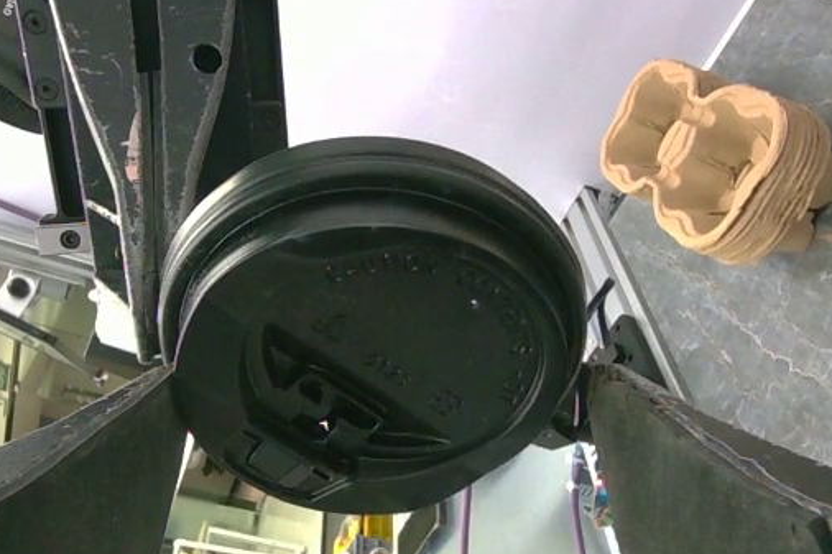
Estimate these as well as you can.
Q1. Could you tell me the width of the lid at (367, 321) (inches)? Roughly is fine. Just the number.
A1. 3

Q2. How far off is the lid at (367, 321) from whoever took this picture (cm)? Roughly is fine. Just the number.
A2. 13

